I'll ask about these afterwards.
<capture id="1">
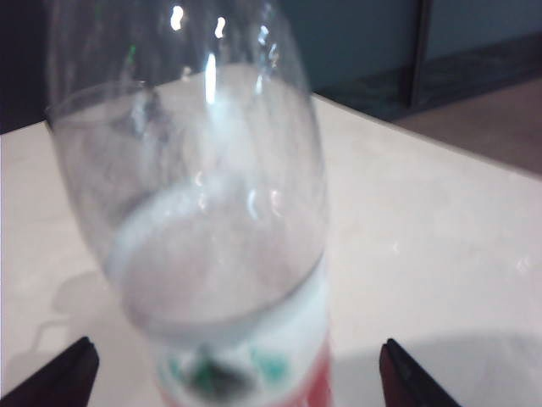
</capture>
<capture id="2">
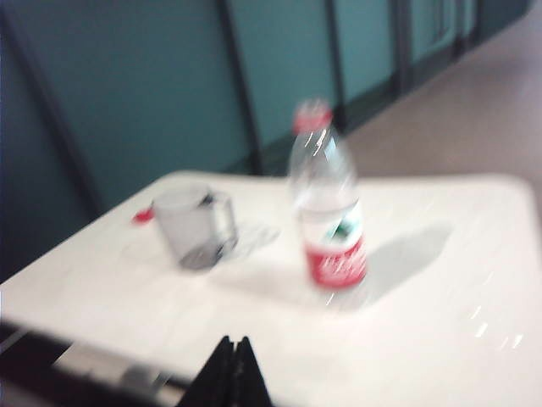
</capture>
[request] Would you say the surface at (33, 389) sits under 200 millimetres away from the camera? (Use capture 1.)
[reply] yes
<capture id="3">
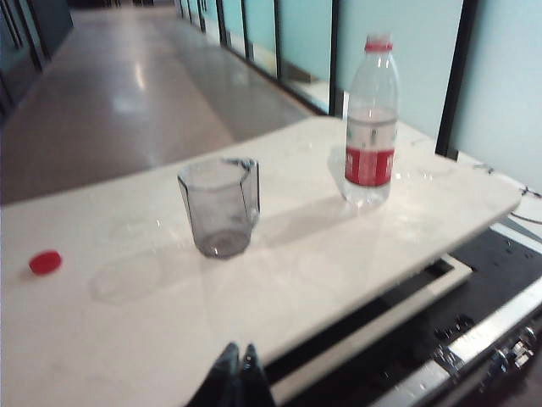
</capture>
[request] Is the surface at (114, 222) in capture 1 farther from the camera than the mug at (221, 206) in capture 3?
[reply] no
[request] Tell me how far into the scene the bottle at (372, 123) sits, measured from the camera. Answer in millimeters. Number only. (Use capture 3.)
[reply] 479
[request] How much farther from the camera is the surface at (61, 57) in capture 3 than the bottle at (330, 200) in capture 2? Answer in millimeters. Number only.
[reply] 4322
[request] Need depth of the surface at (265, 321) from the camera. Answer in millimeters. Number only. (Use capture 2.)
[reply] 427
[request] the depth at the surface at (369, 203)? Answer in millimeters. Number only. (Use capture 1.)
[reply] 328
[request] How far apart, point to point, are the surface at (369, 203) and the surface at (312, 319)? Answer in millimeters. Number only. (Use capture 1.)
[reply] 126
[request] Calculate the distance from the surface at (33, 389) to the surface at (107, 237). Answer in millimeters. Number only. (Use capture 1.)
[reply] 269
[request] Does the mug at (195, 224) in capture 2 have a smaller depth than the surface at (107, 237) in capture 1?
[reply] no
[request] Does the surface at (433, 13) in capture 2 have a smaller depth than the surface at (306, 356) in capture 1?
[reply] no
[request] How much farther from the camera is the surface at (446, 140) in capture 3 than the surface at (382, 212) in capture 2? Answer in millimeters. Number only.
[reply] 1022
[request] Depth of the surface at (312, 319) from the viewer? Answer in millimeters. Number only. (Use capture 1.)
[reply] 242
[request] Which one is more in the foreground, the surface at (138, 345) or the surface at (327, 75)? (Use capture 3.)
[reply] surface at (138, 345)
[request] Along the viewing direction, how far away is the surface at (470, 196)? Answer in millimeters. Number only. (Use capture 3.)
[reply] 556
